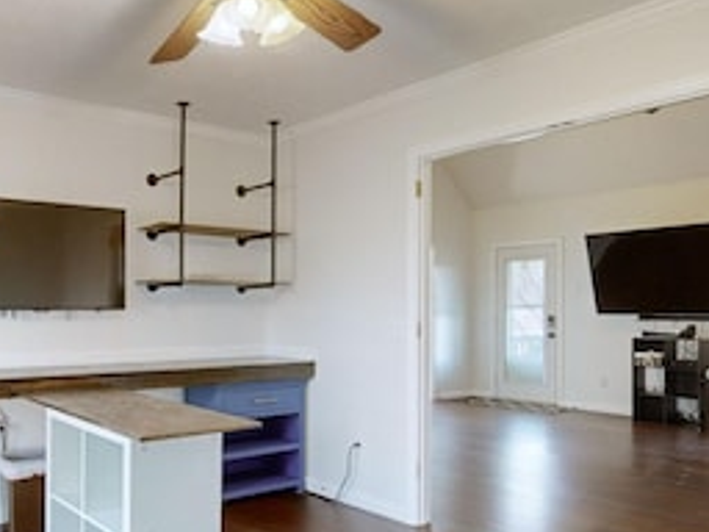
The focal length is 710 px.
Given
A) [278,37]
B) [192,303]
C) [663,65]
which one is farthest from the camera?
[192,303]

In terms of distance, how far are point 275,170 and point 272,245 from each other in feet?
1.64

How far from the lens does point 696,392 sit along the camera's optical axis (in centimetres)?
771

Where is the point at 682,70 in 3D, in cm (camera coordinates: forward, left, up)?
(310, -117, 72)

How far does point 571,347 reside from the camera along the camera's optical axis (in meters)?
8.77

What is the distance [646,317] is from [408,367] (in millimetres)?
4914

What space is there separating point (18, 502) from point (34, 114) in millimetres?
2091

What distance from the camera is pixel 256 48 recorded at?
3.28 m

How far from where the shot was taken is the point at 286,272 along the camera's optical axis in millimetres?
4784

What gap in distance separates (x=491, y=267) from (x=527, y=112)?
6069 mm

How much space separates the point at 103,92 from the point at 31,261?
1008 mm

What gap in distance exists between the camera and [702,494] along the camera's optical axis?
16.3 ft

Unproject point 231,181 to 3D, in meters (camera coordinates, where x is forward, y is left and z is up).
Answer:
(4.69, 0.85, 0.56)

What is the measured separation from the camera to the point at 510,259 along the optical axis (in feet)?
30.8

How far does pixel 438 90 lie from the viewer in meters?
3.92

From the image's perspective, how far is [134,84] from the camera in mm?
3647

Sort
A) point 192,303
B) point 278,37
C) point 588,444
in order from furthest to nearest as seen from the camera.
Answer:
point 588,444 → point 192,303 → point 278,37

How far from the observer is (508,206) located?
9.45 m

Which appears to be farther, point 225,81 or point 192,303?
point 192,303

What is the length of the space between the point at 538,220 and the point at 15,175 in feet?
22.2

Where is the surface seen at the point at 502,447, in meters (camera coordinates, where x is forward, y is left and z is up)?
(6.27, -1.15, -1.52)

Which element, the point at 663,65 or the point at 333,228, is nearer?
the point at 663,65

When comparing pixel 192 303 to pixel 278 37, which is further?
pixel 192 303
